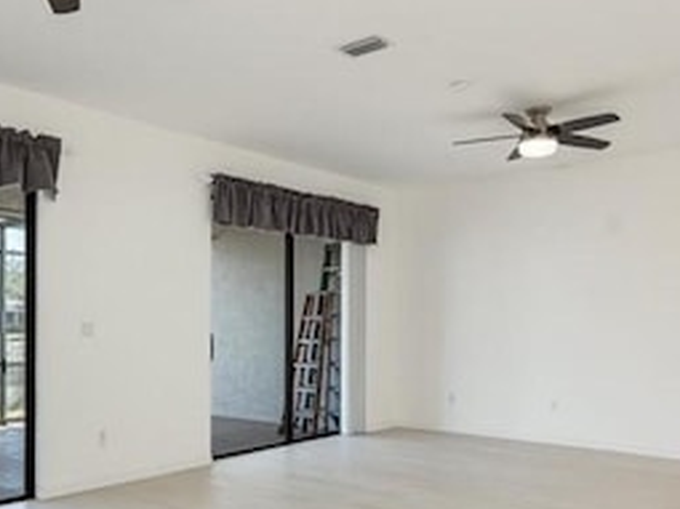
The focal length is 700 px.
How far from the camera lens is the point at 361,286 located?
7810 mm

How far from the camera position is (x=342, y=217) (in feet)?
24.0

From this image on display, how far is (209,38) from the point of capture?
3870 millimetres

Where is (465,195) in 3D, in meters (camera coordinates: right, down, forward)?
(1.30, -0.59, 7.94)

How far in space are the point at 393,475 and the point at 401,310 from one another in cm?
296

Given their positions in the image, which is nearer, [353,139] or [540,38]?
[540,38]

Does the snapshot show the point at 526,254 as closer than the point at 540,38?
No

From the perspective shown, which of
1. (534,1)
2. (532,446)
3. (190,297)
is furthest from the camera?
(532,446)

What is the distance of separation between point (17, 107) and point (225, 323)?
470cm

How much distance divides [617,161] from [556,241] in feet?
2.95

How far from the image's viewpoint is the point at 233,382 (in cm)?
867

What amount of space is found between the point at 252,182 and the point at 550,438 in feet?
12.8

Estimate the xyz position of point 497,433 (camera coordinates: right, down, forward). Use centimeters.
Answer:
(161, 191, 745)

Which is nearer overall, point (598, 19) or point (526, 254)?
point (598, 19)

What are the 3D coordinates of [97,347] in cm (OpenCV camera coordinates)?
(-178, 69, 488)

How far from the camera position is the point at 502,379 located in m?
7.50

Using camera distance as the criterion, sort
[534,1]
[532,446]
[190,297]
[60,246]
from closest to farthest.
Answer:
[534,1] → [60,246] → [190,297] → [532,446]

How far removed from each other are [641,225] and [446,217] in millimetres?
1974

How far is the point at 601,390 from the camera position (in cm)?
689

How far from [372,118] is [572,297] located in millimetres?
2979

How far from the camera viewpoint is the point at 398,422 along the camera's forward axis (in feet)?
26.6

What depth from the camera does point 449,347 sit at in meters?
7.88

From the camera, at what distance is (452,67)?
4.47 m
